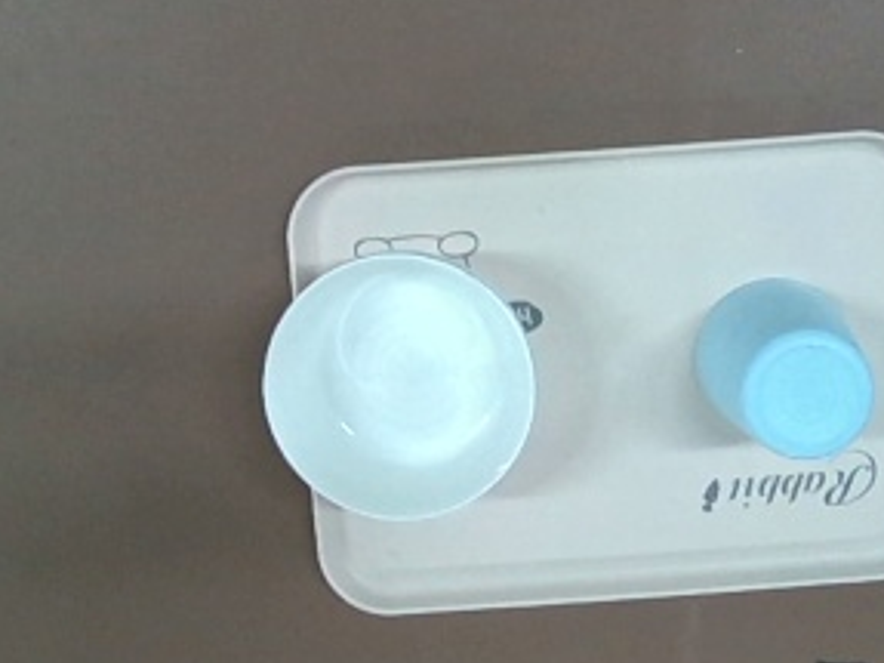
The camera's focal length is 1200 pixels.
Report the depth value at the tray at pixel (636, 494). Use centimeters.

Maybe 58.4 centimeters.

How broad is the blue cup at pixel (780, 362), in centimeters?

Maybe 6.6 centimeters.

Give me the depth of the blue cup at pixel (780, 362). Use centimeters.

Estimated at 47.3 centimeters.

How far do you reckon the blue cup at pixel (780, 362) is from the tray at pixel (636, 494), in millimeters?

approx 144 millimeters

